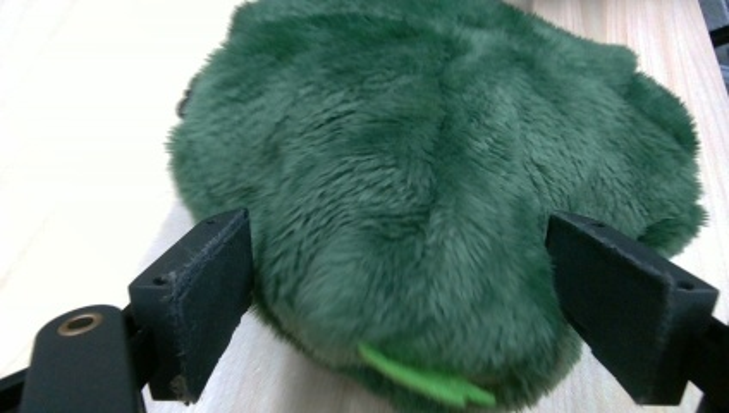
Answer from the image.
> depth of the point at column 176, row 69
About 0.184 meters
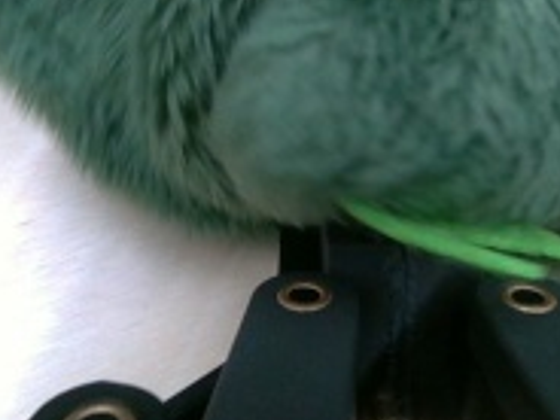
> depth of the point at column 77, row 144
About 0.089 meters
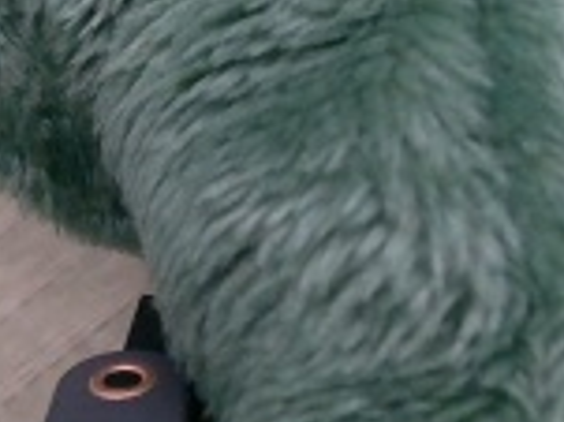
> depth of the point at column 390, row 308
About 0.063 meters
